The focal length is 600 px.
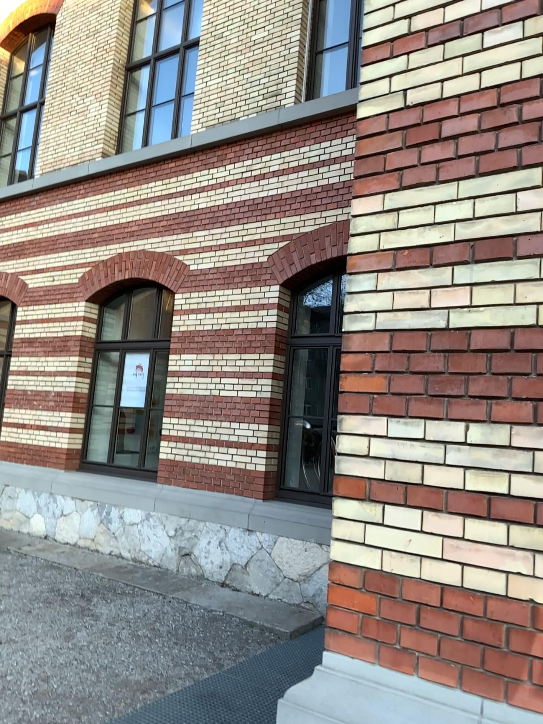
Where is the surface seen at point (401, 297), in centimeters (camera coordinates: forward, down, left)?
(200, -19, -44)

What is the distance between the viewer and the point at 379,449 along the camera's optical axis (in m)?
1.97

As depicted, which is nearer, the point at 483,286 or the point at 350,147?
the point at 483,286

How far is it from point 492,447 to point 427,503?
0.27 m

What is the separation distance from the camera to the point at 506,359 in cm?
177

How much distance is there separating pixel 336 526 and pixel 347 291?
2.65ft

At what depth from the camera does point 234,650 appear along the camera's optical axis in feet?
14.5

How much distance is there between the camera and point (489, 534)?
5.67ft

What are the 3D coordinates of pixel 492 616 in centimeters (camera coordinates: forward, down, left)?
(169, 74, -62)

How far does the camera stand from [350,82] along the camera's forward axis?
7.49 feet

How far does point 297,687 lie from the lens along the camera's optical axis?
192 centimetres

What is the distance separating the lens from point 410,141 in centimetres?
207

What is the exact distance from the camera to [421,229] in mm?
2002

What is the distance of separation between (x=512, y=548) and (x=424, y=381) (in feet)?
1.79

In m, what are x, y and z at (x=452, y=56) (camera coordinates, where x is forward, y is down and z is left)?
(2.04, -1.01, -0.62)

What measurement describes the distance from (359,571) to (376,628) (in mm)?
173

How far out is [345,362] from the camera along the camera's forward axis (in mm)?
2094

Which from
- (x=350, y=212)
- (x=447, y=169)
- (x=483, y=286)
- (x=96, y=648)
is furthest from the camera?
(x=96, y=648)

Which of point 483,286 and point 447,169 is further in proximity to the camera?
point 447,169

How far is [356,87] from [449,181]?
582mm

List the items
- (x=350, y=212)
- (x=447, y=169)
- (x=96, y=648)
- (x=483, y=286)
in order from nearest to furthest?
(x=483, y=286)
(x=447, y=169)
(x=350, y=212)
(x=96, y=648)

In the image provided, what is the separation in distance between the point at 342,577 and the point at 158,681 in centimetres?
273

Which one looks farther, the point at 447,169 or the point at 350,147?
the point at 350,147
